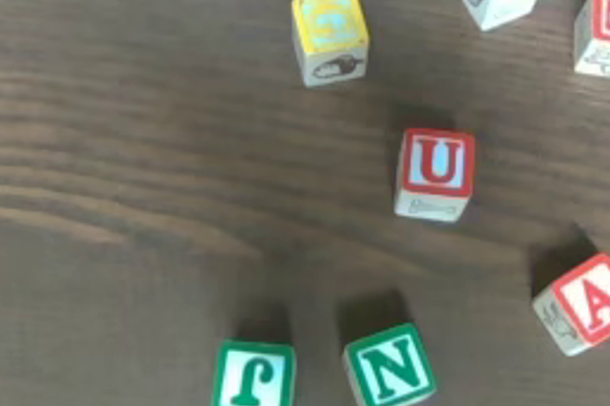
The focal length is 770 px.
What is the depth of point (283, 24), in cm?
38.3
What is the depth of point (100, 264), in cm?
34.3
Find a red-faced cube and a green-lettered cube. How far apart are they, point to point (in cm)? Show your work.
Red-faced cube: pixel (587, 307), depth ~ 31.6 cm
Green-lettered cube: pixel (255, 369), depth ~ 30.2 cm
Difference in the image plane ~ 13.6 cm
Depth difference = 31.6 - 30.2 = 1.4 cm
Straight-line distance = sqrt(difference in the image plane**2 + depth difference**2) = sqrt(13.6**2 + 1.4**2) = 13.7 cm
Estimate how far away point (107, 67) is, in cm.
37.2
